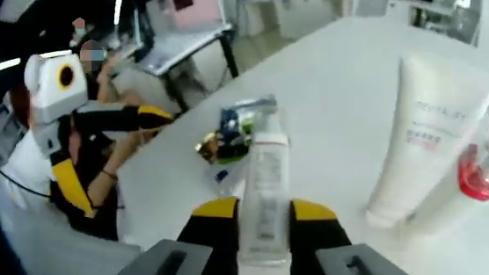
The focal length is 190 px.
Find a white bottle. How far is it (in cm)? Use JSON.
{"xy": [266, 179], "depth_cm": 10.7}
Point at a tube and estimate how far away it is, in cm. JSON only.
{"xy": [426, 135], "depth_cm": 7.4}
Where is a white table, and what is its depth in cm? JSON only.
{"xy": [344, 70], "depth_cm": 42.2}
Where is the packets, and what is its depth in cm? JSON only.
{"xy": [229, 138], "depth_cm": 31.8}
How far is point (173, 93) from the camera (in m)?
1.373
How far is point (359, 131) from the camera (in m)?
0.271
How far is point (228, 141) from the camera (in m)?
0.315
